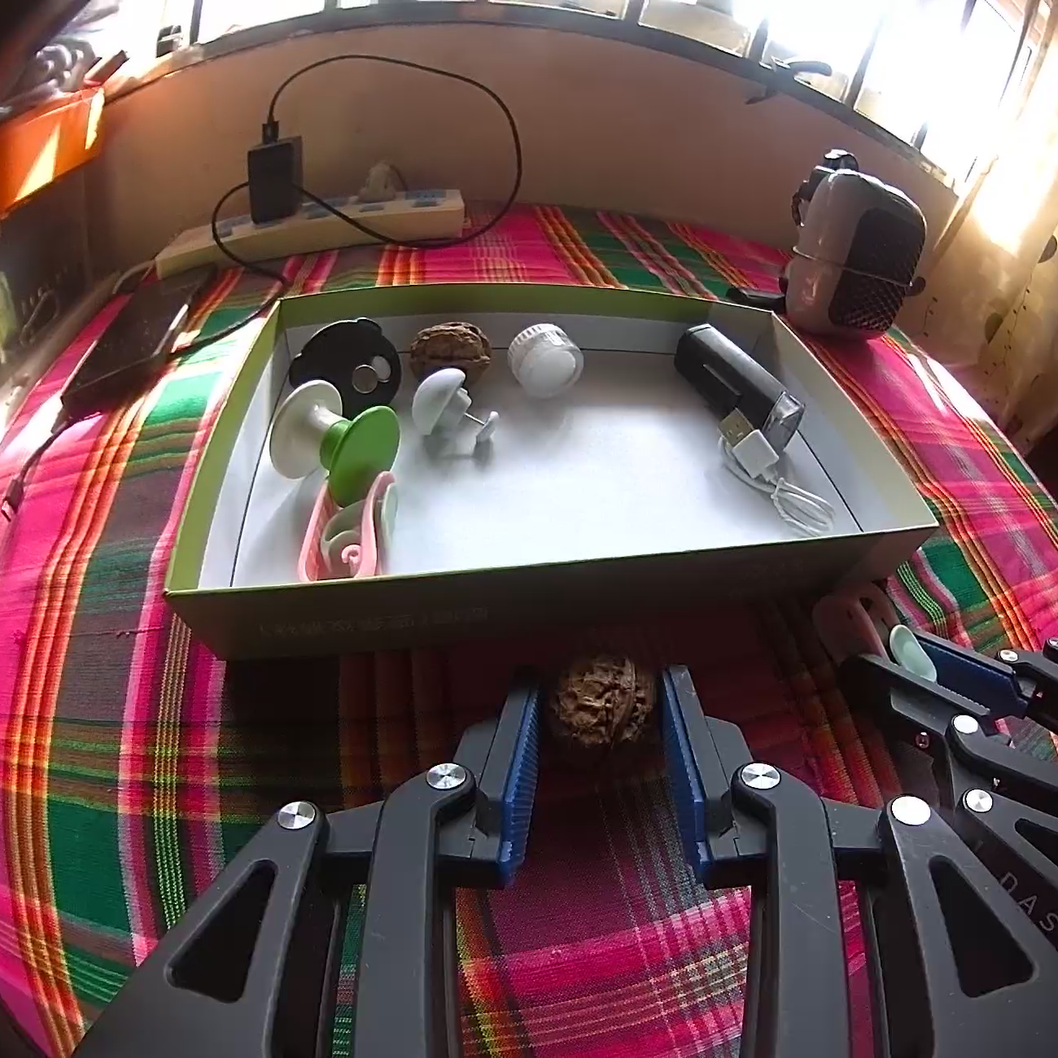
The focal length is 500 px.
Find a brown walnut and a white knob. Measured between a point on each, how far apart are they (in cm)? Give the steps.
Brown walnut: at (601, 706), depth ≈ 10.6 cm
White knob: at (544, 358), depth ≈ 18.4 cm
Difference in the image plane ≈ 11.1 cm
Depth difference = 18.4 - 10.6 = 7.8 cm
Straight-line distance = √(difference in the image plane² + depth difference²) = √(11.1² + 7.8²) = 13.6 cm
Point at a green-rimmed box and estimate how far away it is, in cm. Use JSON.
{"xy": [518, 607], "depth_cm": 12.2}
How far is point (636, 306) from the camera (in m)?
0.21
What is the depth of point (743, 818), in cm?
7.3
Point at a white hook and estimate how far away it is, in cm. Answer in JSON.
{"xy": [449, 406], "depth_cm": 16.5}
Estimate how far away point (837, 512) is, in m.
0.20
